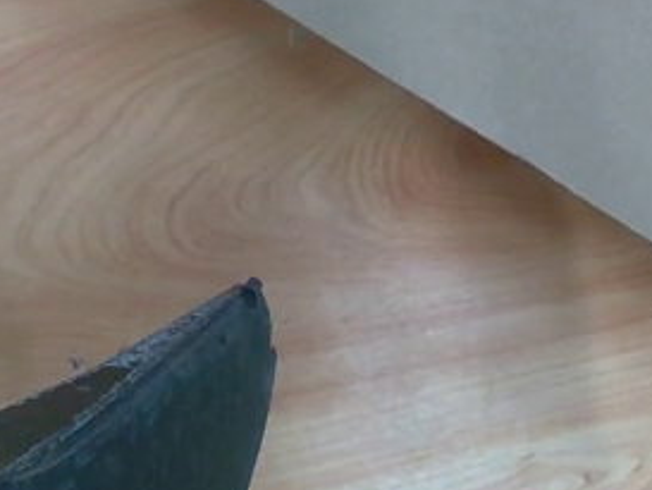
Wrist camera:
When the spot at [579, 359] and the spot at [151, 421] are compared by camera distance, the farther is the spot at [579, 359].
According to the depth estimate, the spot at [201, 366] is 12.5cm from the camera.
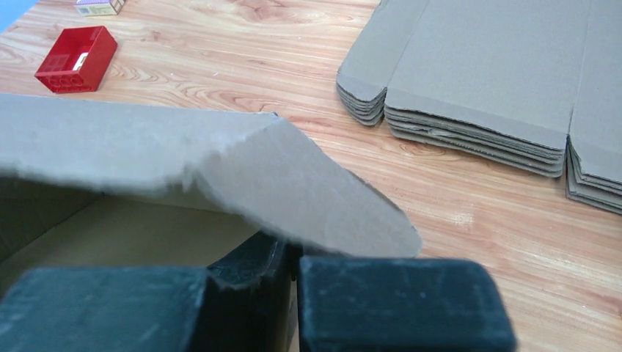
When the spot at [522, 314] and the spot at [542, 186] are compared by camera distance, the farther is the spot at [542, 186].
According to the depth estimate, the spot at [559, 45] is 35.3cm from the camera.
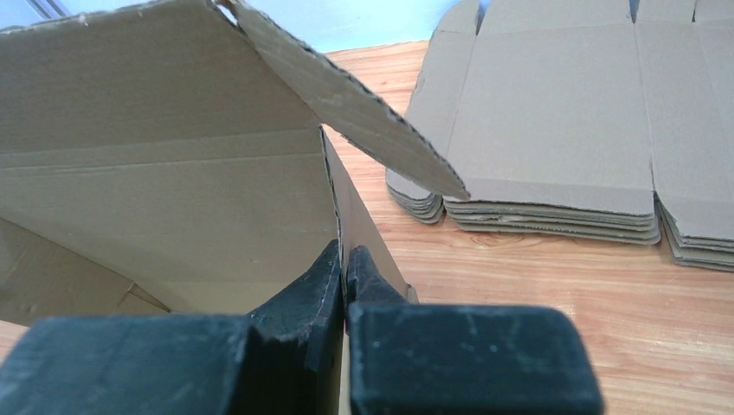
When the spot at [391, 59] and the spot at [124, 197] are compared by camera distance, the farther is the spot at [391, 59].
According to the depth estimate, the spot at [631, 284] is 28.8cm from the camera.
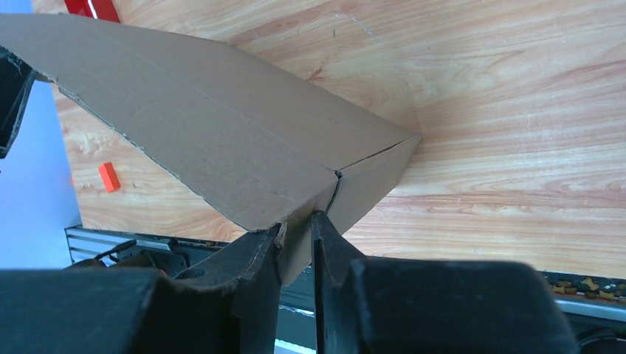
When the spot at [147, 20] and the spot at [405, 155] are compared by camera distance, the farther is the spot at [147, 20].
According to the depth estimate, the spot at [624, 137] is 23.3cm from the camera.
